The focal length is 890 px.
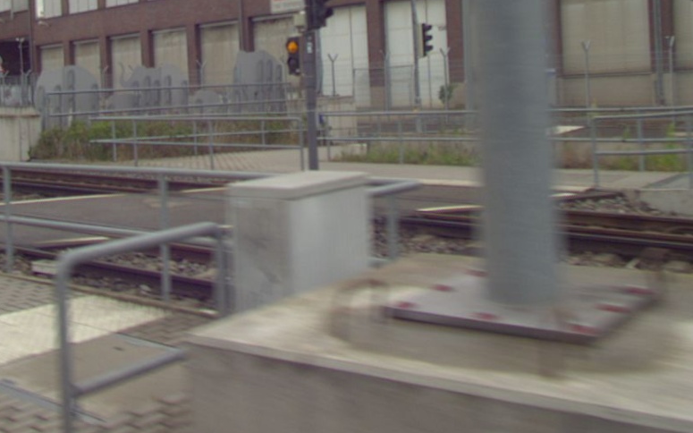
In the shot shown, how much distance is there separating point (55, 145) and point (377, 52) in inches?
939

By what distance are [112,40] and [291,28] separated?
1464cm

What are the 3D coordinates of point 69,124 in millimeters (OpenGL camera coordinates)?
(-6554, 2048, -20403)

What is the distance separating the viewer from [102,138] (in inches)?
696

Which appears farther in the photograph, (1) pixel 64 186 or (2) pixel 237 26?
(2) pixel 237 26

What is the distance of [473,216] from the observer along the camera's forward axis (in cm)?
1058

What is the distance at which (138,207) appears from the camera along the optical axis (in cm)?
1141

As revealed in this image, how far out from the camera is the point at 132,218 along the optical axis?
10.4 m

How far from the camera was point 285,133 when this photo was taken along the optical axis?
23.1 meters

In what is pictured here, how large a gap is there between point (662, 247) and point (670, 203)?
9.74ft

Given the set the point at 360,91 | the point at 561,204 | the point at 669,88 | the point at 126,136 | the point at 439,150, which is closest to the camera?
the point at 561,204

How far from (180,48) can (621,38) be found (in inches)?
957

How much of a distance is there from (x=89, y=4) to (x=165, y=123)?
1485 inches

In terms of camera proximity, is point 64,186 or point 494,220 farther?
point 64,186

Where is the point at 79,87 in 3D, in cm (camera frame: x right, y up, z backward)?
(-636, 294, -2051)

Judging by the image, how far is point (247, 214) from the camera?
35.1ft

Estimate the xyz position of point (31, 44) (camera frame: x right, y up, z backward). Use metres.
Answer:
(-21.47, 11.26, -57.96)

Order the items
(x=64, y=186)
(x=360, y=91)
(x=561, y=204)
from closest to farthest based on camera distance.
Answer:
(x=561, y=204) < (x=64, y=186) < (x=360, y=91)

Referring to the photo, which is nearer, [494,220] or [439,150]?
[494,220]

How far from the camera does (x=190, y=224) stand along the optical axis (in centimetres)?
1017

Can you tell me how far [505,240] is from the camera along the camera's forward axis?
388 inches

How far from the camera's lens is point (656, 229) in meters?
9.52

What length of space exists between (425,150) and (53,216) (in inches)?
312
